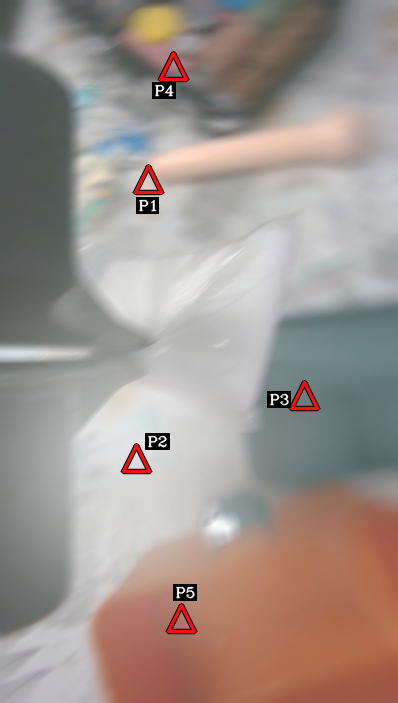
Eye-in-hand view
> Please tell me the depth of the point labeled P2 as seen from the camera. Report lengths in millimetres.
368
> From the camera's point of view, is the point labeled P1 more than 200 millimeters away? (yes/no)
Yes.
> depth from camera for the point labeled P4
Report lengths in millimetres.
434
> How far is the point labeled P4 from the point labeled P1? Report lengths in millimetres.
134
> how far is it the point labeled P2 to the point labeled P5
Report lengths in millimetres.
147
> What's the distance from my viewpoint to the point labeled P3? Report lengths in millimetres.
367
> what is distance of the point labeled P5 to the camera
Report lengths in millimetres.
334
